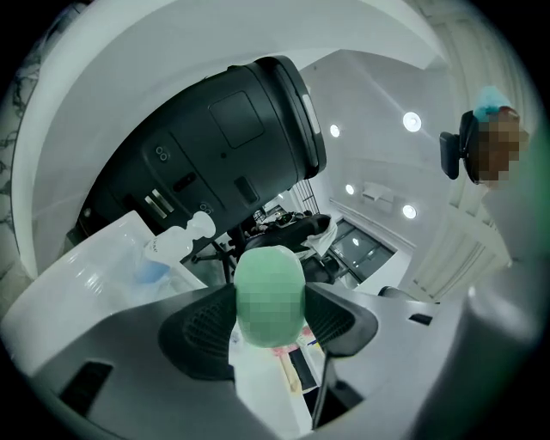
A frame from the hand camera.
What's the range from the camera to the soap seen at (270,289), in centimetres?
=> 8.7 centimetres
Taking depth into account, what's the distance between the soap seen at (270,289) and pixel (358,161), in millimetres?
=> 5627 millimetres
